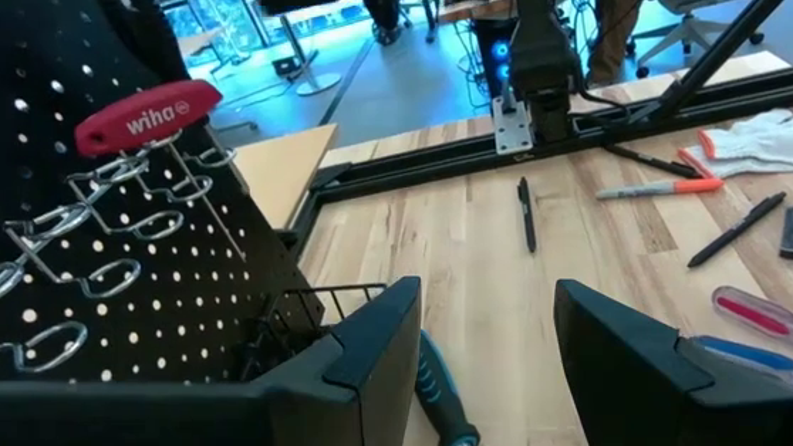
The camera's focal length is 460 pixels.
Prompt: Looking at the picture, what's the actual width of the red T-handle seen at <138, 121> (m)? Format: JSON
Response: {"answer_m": 0.026}

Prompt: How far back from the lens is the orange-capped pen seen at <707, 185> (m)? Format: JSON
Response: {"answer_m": 0.506}

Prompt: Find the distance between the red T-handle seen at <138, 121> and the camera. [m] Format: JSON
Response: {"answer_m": 0.250}

